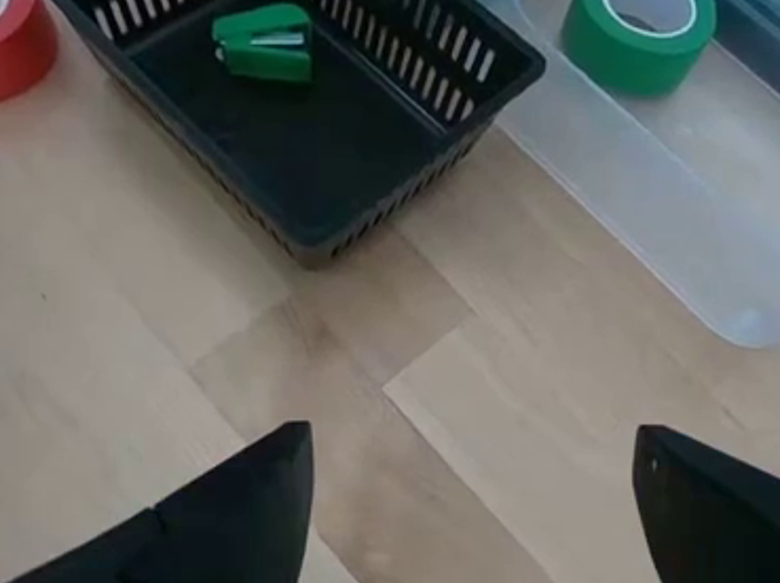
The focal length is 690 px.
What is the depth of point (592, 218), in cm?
28.1
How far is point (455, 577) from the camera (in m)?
0.22
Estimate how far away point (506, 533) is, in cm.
22.8
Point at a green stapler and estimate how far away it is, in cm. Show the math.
Location: (263, 45)
Edges: (214, 43), (307, 43)
Size in the image = 307 - 214 = 93 px
Physical size ≈ 3.6 cm
Depth = focal length · physical size / size in the image = 690 · 3.6 / 93 = 26.7 cm
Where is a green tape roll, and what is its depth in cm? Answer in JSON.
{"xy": [637, 11], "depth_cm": 30.3}
